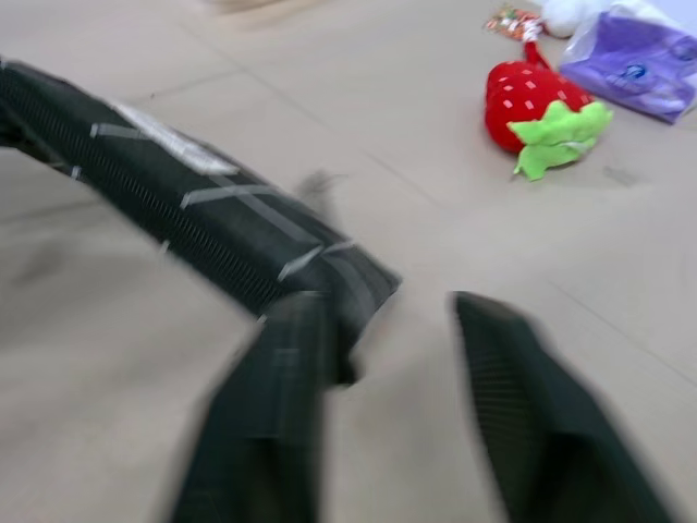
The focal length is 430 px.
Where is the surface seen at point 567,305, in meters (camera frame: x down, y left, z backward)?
(0.027, -0.144, -0.271)

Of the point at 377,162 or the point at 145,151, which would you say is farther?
the point at 377,162

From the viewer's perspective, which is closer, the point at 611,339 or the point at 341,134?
the point at 611,339

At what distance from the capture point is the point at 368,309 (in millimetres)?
121

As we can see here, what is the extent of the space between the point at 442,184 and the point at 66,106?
0.259 meters

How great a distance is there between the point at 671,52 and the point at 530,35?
0.138m

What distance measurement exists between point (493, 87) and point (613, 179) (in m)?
0.124

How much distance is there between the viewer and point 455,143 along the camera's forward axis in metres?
0.365

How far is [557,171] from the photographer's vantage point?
350 millimetres

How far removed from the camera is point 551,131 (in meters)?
0.315

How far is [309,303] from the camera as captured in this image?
0.301ft

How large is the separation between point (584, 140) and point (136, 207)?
0.330 metres

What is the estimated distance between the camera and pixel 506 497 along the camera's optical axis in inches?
2.86

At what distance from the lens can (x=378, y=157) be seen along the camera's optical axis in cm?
34.6

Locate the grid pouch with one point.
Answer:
[207,222]

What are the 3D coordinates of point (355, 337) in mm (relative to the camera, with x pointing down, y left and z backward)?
(19, -4, -112)

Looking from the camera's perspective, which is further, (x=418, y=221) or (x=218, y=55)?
(x=218, y=55)

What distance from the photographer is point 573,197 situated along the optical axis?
332 millimetres
